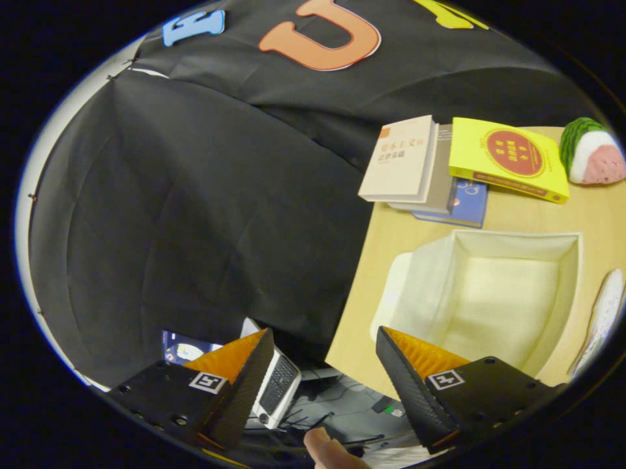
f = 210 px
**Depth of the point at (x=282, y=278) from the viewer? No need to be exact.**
83 centimeters

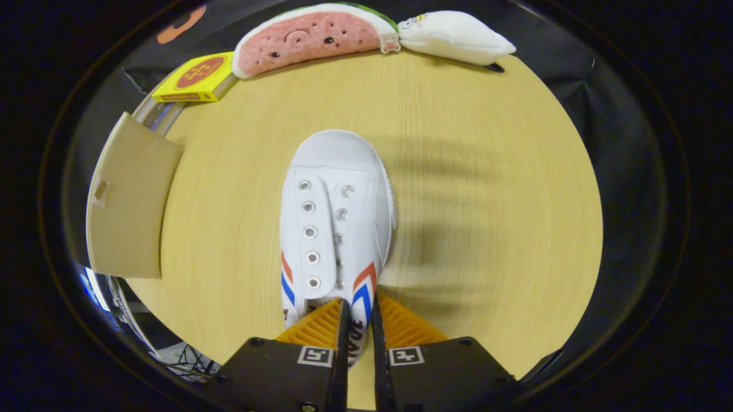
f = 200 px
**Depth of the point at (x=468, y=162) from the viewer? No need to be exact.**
17 centimeters

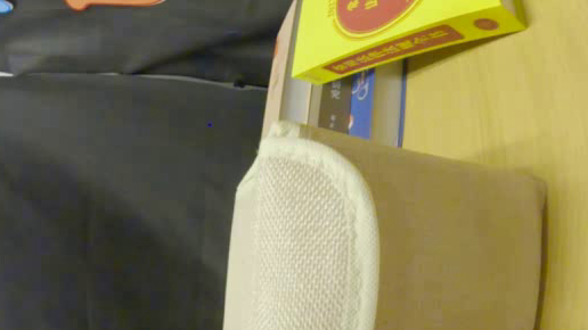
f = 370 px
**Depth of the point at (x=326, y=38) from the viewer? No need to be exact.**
38 centimeters

